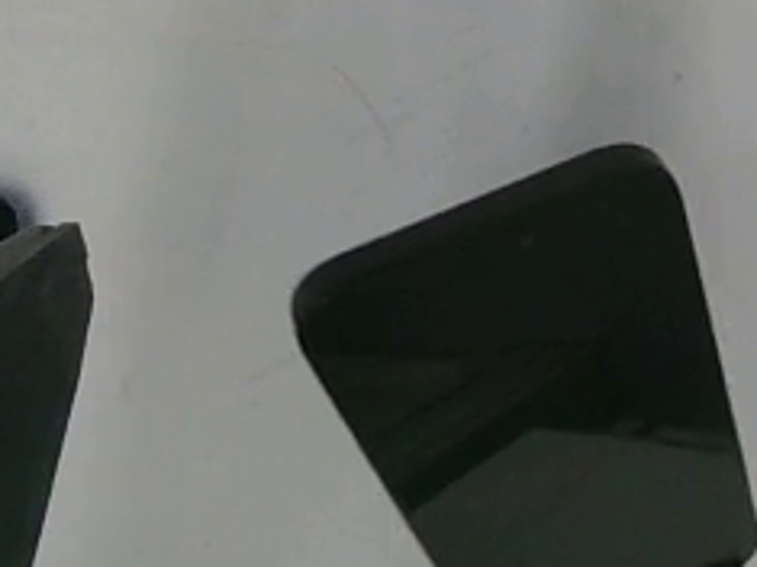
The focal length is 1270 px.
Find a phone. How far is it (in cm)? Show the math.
Location: (529, 388)
Edges: (383, 482), (715, 342)
Size in the image = √((715 − 383)² + (482 − 342)²) = 360 px
Real size ≈ 7.1 cm
Distance from the camera = focal length × real size ÷ size in the image = 1270 × 7.1 ÷ 360 = 25.0 cm
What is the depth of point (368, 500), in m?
0.362
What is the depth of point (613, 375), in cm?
24.5
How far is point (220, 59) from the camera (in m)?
0.395
